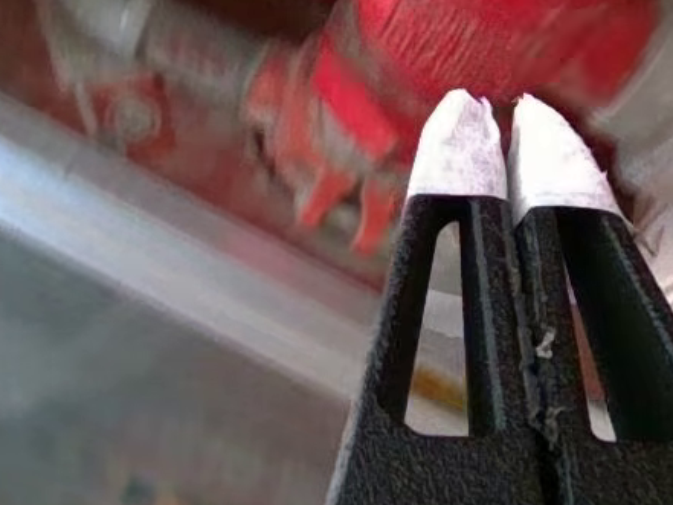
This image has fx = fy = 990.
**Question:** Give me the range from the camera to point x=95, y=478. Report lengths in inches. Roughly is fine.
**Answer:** Its depth is about 34 inches.

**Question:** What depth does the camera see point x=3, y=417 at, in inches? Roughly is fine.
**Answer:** Its depth is about 31 inches.

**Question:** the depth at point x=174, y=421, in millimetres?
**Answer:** Point x=174, y=421 sits about 671 millimetres away.

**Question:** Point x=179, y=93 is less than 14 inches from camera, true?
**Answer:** no

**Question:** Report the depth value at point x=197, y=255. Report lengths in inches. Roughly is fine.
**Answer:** 18 inches.

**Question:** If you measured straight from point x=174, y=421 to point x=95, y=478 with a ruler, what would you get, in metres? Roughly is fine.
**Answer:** They're about 0.24 metres apart.

